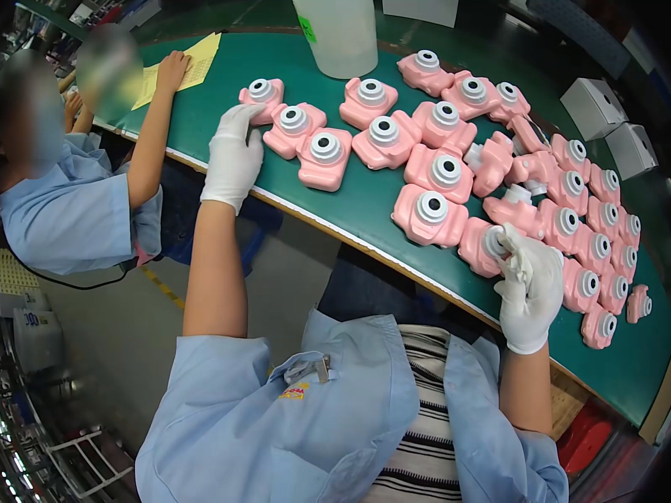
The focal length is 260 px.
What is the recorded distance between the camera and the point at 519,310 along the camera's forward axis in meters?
0.19

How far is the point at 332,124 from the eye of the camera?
1.039 ft

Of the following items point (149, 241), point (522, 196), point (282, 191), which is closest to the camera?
point (522, 196)

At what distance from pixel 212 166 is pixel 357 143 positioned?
0.18 m

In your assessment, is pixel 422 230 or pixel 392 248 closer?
pixel 422 230

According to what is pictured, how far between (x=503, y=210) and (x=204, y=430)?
13.32 inches

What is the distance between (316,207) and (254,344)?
0.18m

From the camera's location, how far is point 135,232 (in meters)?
0.48

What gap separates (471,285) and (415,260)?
0.08 m

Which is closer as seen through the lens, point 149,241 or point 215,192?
point 215,192

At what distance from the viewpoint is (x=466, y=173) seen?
0.884ft

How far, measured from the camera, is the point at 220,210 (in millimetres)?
288

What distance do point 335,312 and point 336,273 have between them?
3.16 inches

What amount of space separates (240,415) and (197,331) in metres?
0.17

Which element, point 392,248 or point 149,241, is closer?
point 392,248

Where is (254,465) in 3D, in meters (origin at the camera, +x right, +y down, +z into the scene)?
(-0.052, 0.145, 0.123)

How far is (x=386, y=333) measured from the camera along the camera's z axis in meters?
0.31

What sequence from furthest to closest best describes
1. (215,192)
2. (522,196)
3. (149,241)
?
1. (149,241)
2. (215,192)
3. (522,196)

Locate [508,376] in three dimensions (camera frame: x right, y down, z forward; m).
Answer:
(0.229, 0.155, 0.247)

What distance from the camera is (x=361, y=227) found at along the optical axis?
305 millimetres

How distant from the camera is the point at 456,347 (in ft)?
0.98

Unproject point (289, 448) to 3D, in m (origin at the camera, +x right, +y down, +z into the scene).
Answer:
(-0.030, 0.142, 0.144)

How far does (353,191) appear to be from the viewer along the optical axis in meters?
0.31
